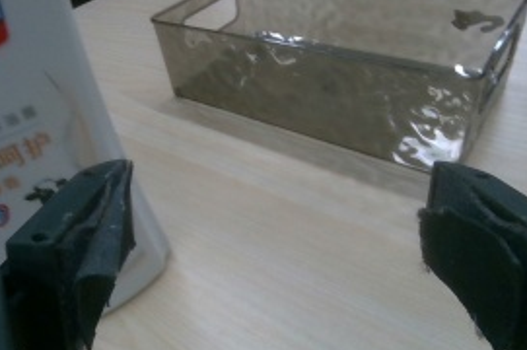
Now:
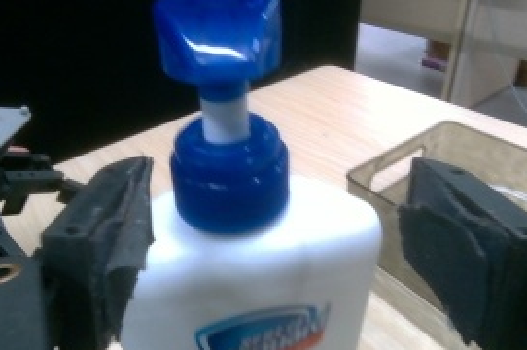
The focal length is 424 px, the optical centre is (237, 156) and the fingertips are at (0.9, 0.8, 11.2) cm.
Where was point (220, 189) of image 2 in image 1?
out of view
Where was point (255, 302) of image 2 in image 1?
out of view
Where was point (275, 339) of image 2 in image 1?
out of view
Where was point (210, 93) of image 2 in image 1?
out of view
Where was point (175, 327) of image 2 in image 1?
out of view
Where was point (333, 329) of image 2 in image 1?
[19, 24]
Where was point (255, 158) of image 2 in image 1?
out of view
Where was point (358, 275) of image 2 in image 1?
out of view
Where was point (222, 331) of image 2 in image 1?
out of view
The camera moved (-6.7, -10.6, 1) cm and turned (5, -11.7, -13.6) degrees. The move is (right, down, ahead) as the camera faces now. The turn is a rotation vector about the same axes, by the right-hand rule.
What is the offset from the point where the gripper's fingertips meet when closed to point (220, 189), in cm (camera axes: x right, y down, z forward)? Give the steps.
Match in image 1: out of view, so can't triangulate
Estimated depth ≈ 11.6 cm
Right of the camera = (x - centre x) · depth / focal length = (220 - 237) · 11.6 / 424 = -0.5 cm
Down from the camera = (y - centre y) · depth / focal length = (189 - 156) · 11.6 / 424 = 0.9 cm
From the fingertips = (right, down, depth) - fingertips = (-0.5, 0.9, 11.6) - (0.9, 0.8, 11.2) = (-1.4, 0.1, 0.4) cm
Between the fingers? yes
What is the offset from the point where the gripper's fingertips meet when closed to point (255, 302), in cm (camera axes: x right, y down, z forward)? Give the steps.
Match in image 1: out of view, so can't triangulate
Estimated depth ≈ 12.8 cm
Right of the camera = (x - centre x) · depth / focal length = (255 - 237) · 12.8 / 424 = 0.5 cm
Down from the camera = (y - centre y) · depth / focal length = (302 - 156) · 12.8 / 424 = 4.4 cm
From the fingertips = (right, down, depth) - fingertips = (0.5, 4.4, 12.8) - (0.9, 0.8, 11.2) = (-0.4, 3.6, 1.6) cm
Between the fingers? no
